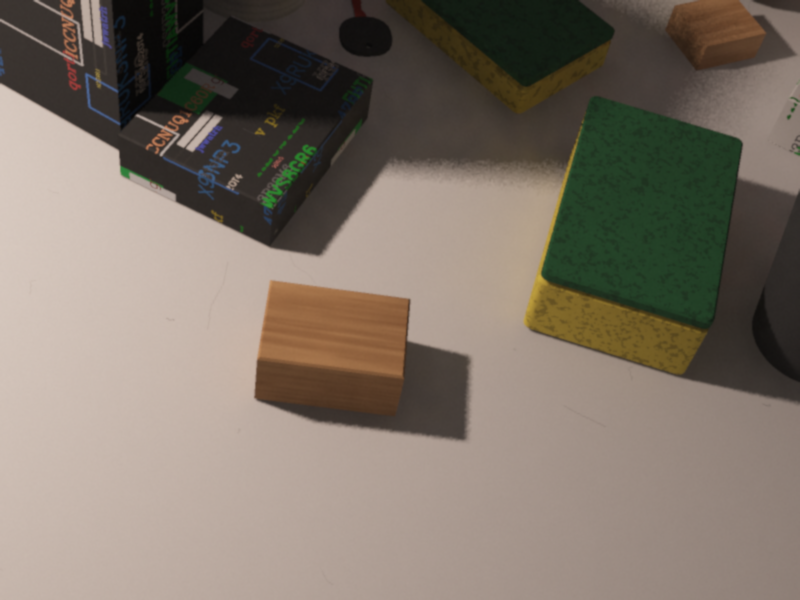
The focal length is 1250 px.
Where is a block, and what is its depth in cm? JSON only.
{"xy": [332, 348], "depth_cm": 47.7}
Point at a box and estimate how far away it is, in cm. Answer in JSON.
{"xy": [245, 129], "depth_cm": 54.2}
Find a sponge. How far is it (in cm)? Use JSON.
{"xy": [638, 236], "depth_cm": 51.6}
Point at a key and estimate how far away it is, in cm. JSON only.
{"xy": [364, 34], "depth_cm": 62.3}
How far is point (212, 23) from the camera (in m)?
0.618
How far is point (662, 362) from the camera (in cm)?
52.1
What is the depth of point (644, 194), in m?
0.531
